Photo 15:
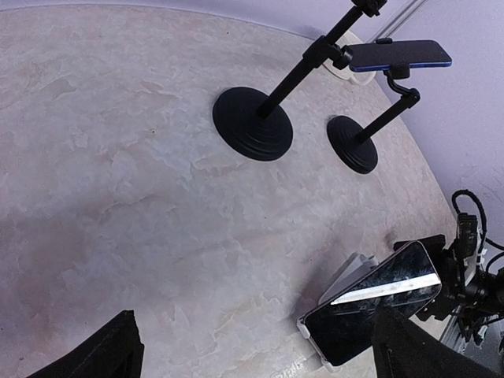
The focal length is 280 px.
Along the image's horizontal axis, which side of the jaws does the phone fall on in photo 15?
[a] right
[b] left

a

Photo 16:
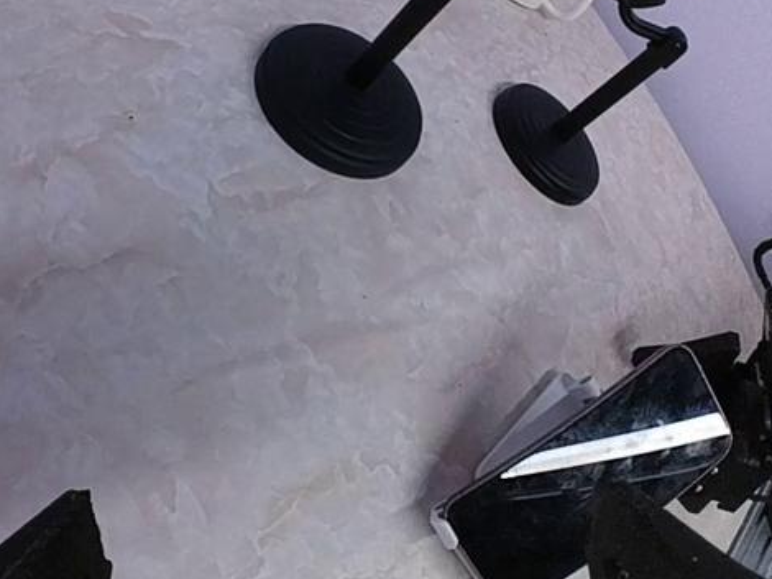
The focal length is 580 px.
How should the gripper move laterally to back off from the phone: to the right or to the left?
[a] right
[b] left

b

